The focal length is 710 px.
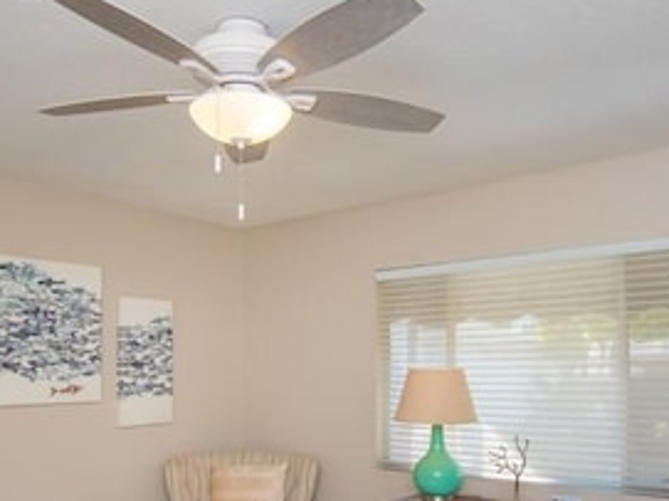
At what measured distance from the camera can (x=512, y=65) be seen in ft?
7.94

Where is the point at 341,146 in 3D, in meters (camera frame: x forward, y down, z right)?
(3.25, -0.45, 0.04)

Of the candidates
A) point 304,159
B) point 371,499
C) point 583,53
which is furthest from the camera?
point 371,499

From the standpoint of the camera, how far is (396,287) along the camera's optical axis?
423cm

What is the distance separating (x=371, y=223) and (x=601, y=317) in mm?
1501

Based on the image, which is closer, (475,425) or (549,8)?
(549,8)

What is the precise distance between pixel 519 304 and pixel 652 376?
2.52 ft

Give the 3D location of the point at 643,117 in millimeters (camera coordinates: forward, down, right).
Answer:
(2896, -521, 1245)

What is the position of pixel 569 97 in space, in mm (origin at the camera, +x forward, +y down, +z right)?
(2695, -555, 876)

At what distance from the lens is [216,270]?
485 cm

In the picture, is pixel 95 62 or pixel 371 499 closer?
pixel 95 62

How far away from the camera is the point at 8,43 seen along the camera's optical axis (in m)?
2.29

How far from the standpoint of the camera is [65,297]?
3.94 metres

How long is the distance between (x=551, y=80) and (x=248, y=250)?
9.54ft

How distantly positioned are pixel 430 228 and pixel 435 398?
104 cm

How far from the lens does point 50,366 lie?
3828mm

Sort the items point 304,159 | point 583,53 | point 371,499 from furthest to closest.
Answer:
1. point 371,499
2. point 304,159
3. point 583,53

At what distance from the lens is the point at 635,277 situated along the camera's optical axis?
3332 millimetres

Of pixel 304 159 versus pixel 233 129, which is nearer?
pixel 233 129

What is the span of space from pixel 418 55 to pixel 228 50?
2.10 ft

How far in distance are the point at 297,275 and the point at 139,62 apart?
245 centimetres

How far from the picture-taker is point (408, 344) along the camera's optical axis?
4.16 metres

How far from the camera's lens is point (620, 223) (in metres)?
3.37
